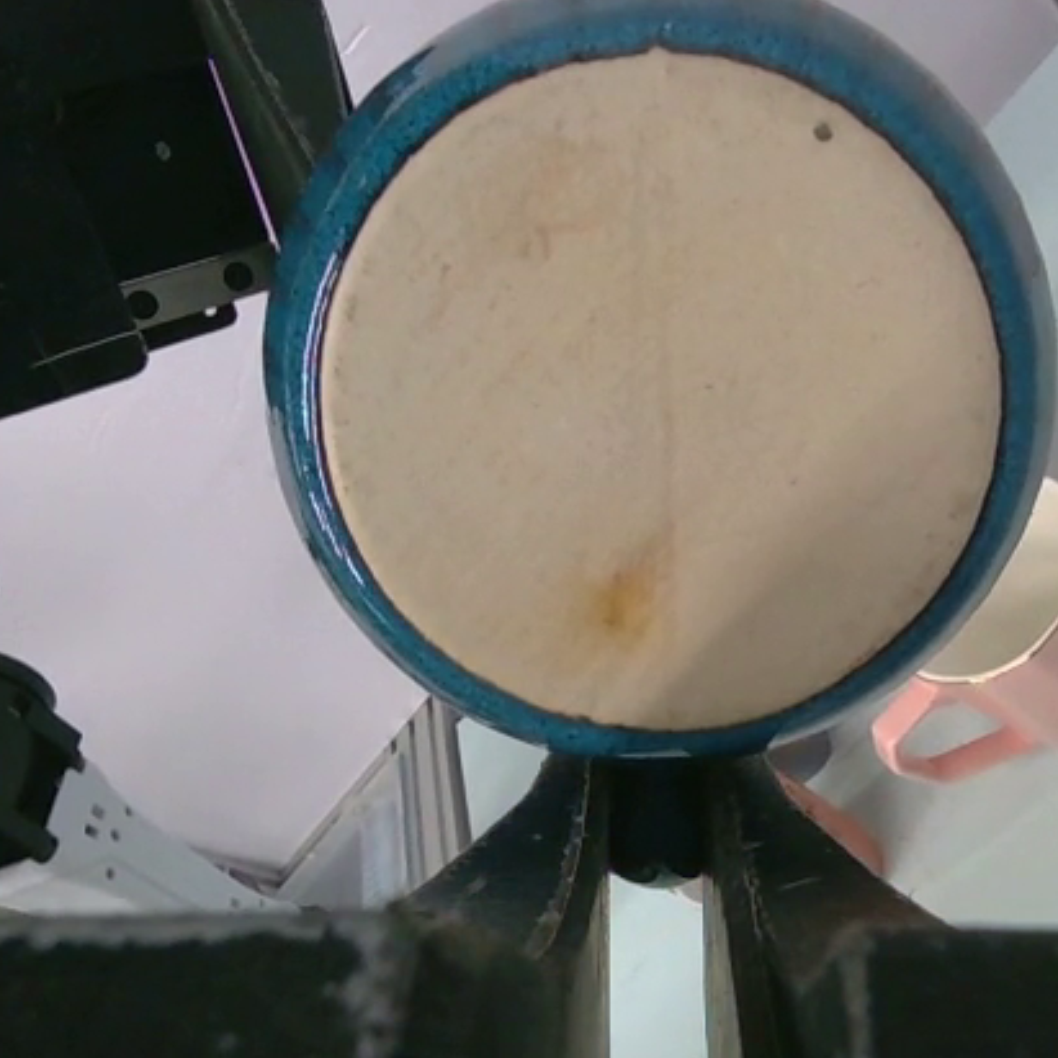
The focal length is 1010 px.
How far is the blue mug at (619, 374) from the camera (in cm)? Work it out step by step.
Actual span ≈ 7.5 cm
Endpoints: (266, 374), (1054, 374)
Apparent span = 1054 − 266 = 788 px
Depth = focal length × actual span ÷ apparent span = 1010 × 7.5 ÷ 788 = 9.6 cm
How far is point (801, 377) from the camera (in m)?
0.094
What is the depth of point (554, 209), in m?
0.089
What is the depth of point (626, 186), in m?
0.089
